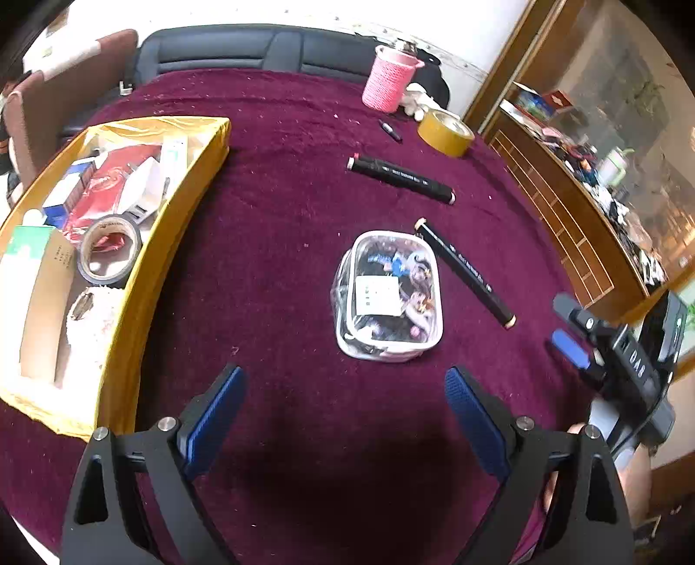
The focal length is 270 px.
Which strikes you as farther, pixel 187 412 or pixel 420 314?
pixel 420 314

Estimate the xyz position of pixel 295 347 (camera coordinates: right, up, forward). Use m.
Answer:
(-0.034, -0.037, 0.176)

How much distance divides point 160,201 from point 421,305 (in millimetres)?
222

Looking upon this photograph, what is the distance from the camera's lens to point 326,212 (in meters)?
0.25

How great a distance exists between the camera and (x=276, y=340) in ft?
0.57

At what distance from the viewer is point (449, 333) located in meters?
0.22

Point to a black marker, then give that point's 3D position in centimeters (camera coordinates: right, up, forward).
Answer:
(464, 272), at (12.0, 2.1, 25.3)

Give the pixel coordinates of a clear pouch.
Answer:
(389, 297)

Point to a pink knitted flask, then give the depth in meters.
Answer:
(391, 78), 0.394 meters

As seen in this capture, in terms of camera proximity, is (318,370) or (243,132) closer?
(318,370)

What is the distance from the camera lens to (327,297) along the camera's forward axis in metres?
0.20

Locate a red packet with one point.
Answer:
(110,183)

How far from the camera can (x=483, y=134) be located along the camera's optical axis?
3.915 ft

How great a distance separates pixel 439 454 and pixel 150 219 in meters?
0.29

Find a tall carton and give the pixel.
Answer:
(37,299)

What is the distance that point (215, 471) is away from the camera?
0.388ft

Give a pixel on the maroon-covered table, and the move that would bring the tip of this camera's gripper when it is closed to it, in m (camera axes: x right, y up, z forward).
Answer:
(278, 243), offset (-0.057, 0.076, 0.086)

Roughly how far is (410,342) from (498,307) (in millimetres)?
135

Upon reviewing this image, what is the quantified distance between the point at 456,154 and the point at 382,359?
1.474 ft

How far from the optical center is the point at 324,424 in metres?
0.15

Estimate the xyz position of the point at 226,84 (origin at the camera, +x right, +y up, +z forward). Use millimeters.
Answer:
(-250, 436, 389)

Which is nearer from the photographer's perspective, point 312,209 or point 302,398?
point 302,398

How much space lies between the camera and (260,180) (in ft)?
0.83
